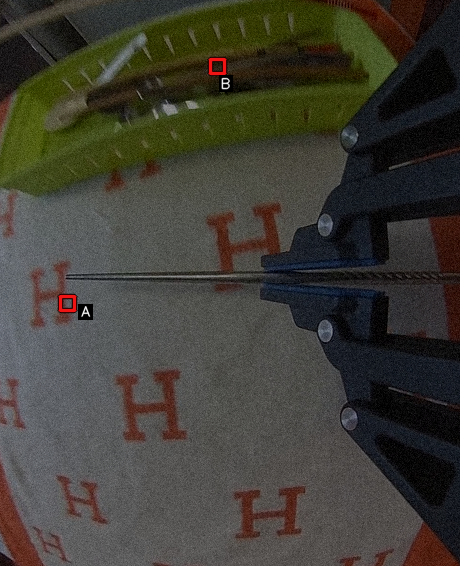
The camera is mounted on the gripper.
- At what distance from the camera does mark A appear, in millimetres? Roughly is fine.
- 183 mm
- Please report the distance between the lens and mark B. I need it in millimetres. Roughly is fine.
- 164 mm
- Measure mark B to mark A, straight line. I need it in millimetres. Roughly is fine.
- 205 mm
